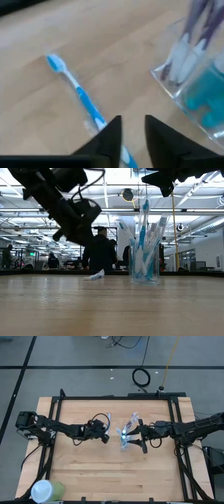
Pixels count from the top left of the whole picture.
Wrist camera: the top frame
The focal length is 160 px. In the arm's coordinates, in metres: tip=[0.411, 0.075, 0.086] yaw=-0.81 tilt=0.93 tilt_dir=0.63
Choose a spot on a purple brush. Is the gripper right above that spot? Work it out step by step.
Purple brush: at (192, 19)
Going straight down, the gripper lands at: (112, 152)
Offset right in the image: about 0.077 m
Offset up in the image: about 0.129 m
Image right, in the arm's axes = (cos(yaw), sin(yaw)) = (cos(-0.81), sin(-0.81)) = (0.689, -0.724)
Image up, in the arm's axes = (-sin(yaw), cos(yaw)) = (0.724, 0.689)
Move = offset right * image right + offset up * image up = 0.077 * (0.689, -0.724) + 0.129 * (0.724, 0.689) = (0.146, 0.033) m
Target = tip + move = (0.411, 0.075) + (0.146, 0.033) = (0.557, 0.108) m
Length of the move = sqrt(0.146^2 + 0.033^2) = 0.150 m
Lined up (within 0.02 m)? 0.150 >= 0.02, so no
